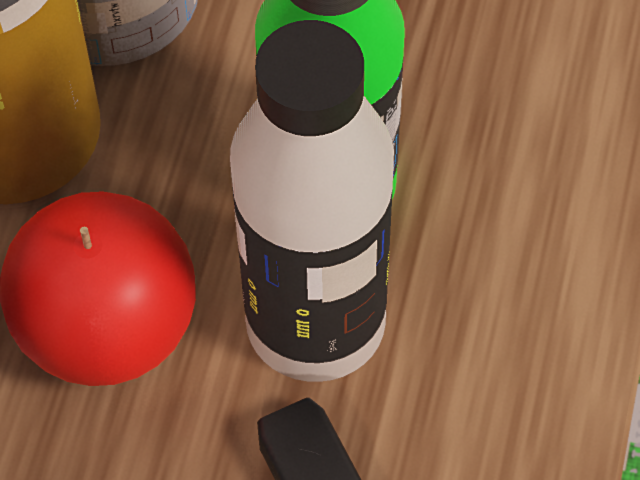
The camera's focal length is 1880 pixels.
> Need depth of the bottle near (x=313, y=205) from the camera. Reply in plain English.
Its depth is about 53.8 cm.
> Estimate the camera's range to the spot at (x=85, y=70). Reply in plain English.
64.3 cm or so.
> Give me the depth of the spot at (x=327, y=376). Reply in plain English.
Somewhere near 63.6 cm.
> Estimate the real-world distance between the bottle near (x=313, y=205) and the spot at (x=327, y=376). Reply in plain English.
I get 11.3 cm.
